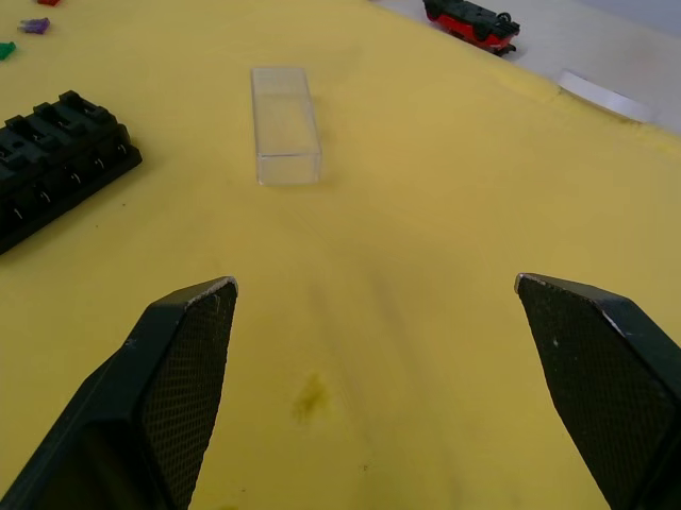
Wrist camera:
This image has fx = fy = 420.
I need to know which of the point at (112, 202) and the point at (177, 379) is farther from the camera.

Probably the point at (112, 202).

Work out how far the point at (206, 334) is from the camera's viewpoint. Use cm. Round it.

8 centimetres or so.

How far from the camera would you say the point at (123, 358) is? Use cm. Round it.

Around 6 centimetres.

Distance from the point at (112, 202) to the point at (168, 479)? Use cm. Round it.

It comes to 19 centimetres.

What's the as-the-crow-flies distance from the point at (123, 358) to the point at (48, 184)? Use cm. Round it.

Just about 17 centimetres.

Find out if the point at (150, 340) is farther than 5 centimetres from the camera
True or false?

true

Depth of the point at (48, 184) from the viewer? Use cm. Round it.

The camera is 19 centimetres from the point at (48, 184).

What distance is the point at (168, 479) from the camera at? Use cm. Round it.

Depth: 6 centimetres.

